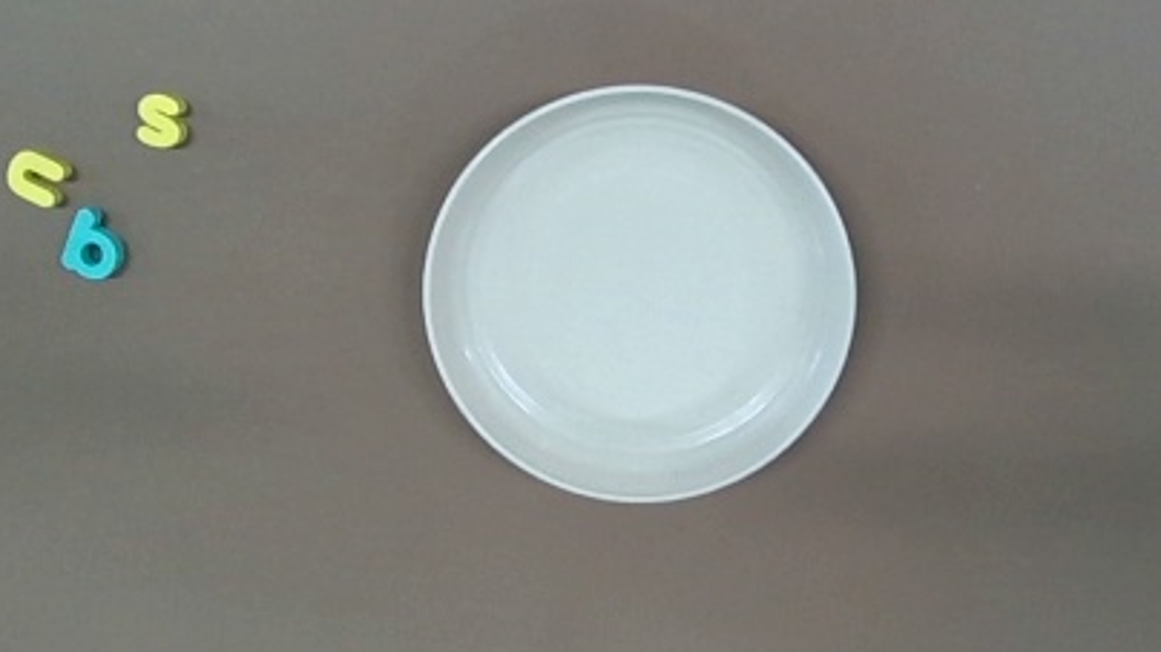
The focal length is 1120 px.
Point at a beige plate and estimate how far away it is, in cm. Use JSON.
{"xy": [636, 291], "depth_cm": 53.2}
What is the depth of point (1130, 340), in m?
0.538
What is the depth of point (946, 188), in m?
0.520
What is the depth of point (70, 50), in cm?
50.9
